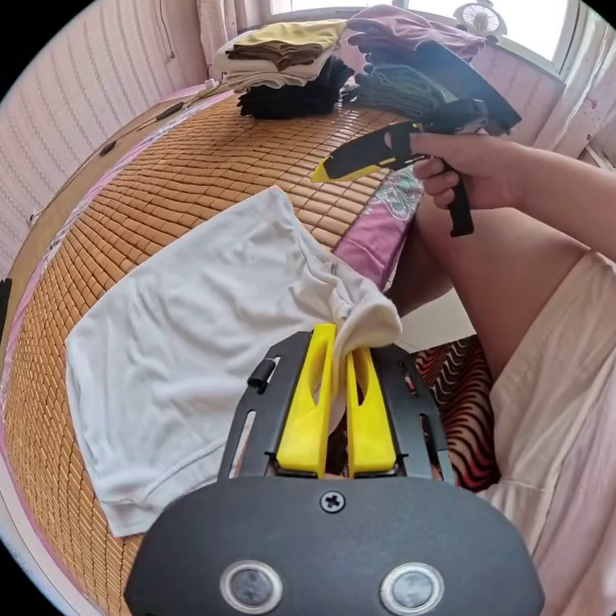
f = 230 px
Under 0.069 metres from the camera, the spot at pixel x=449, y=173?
nope

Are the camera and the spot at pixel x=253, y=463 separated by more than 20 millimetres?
yep

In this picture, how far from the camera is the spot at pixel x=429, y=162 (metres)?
Approximately 0.16 metres.

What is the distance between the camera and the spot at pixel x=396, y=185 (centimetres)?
Roughly 32 centimetres from the viewpoint.

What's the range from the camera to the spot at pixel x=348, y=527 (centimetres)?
Depth: 4 centimetres.

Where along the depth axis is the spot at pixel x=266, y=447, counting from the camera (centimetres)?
6 centimetres from the camera.

